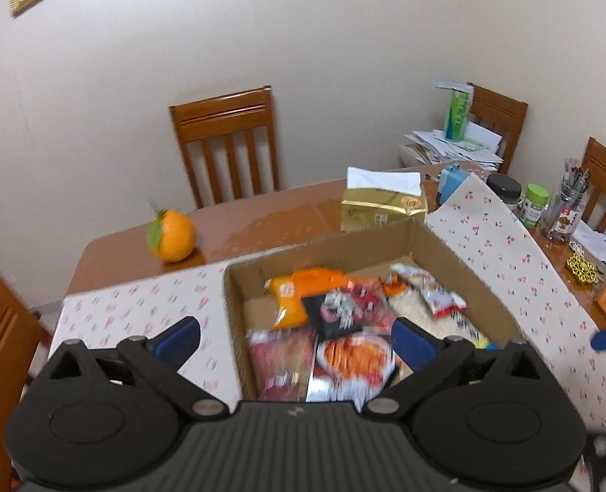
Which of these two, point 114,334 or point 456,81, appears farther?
point 456,81

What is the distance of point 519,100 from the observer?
3.045 ft

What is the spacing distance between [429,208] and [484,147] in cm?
87.7

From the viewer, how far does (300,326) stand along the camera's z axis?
11.66 inches

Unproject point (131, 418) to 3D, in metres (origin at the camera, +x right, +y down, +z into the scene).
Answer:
(-0.036, 0.037, 0.048)

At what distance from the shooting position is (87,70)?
0.74 meters

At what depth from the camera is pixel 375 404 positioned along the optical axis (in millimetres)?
60

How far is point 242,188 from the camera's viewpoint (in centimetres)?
117.9

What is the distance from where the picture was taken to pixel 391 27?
0.97 meters

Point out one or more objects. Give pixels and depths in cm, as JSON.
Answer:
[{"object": "orange packet", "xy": [295, 297], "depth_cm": 32.0}]

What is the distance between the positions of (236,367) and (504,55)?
1517 mm

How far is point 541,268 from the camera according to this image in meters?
0.36

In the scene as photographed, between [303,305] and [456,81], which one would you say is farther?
[456,81]

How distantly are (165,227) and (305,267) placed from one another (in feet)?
0.72

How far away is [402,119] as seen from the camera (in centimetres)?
125.9

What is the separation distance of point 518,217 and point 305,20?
100.0 cm

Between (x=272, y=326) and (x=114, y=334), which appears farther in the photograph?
(x=114, y=334)

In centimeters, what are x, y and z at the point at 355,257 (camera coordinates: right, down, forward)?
(6.7, 1.5, 37.6)
